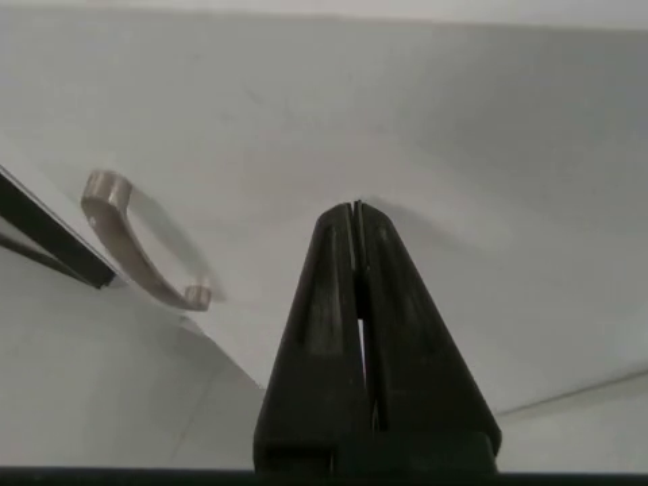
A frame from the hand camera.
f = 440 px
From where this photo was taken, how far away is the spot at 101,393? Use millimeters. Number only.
979
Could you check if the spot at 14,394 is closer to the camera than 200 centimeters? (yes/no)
yes
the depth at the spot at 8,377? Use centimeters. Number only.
101.0
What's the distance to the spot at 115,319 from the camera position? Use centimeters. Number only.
105.6
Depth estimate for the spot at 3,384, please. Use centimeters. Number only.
100.3
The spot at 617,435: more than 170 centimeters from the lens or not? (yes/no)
no
